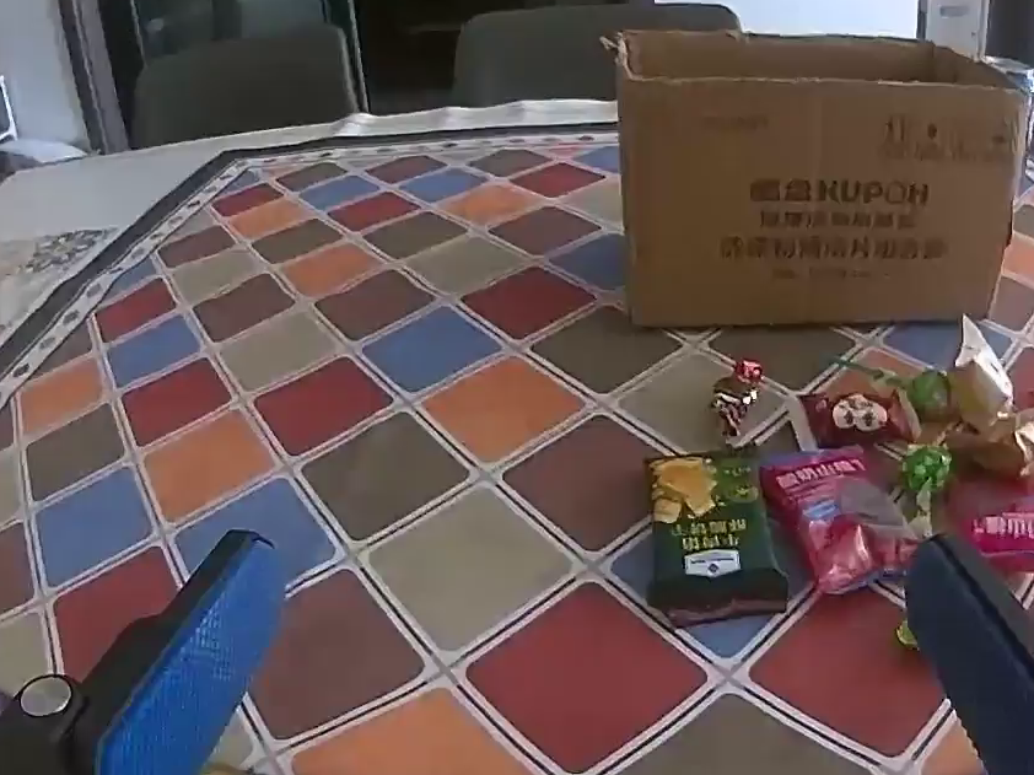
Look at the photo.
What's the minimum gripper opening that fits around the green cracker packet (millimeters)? 45
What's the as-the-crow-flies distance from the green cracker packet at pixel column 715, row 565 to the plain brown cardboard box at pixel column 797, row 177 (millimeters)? 215
